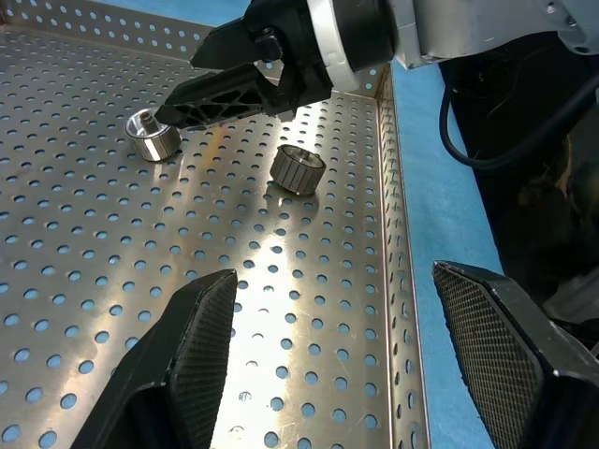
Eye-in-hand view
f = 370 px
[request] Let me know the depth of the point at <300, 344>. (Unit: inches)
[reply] Seen from the camera, the point at <300, 344> lies at a depth of 7.5 in.
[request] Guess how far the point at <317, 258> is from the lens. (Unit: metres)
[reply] In camera coordinates, the point at <317, 258> has a depth of 0.228 m.
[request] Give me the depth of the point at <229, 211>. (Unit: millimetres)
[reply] In camera coordinates, the point at <229, 211> has a depth of 243 mm.
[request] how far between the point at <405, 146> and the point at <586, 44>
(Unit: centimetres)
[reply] The real-world distance between the point at <405, 146> and the point at <586, 44> is approximately 20.0 cm.
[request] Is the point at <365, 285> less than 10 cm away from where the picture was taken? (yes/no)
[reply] no
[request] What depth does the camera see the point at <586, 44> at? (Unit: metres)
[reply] The distance from the camera to the point at <586, 44> is 0.154 m.
